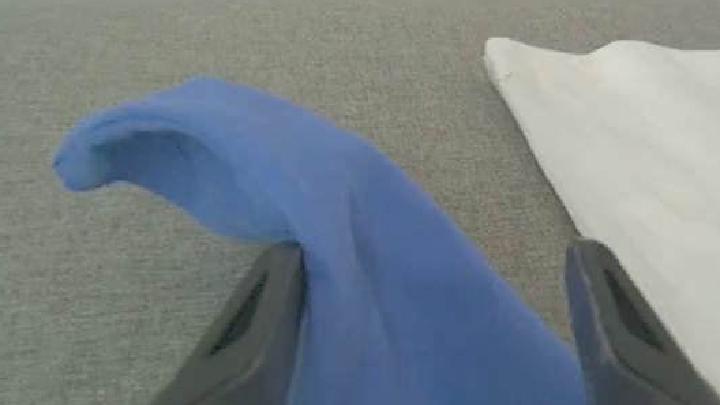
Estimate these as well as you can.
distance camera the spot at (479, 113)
Roughly 232 millimeters from the viewpoint.
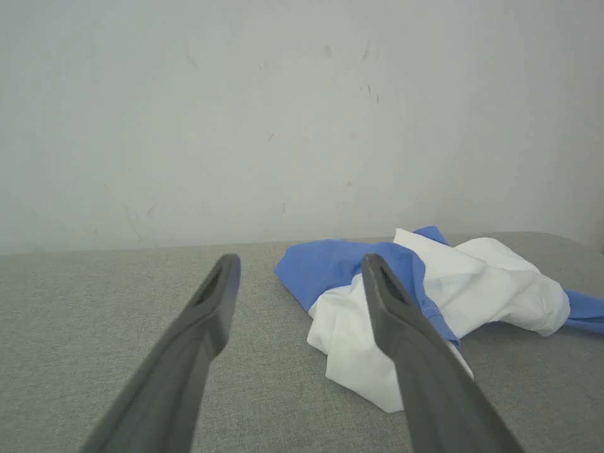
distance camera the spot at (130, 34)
Roughly 403 millimeters from the viewpoint.
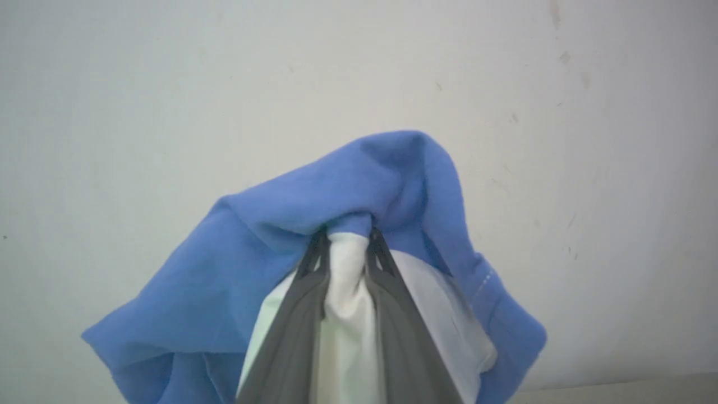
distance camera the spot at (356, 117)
Roughly 382 millimeters from the viewpoint.
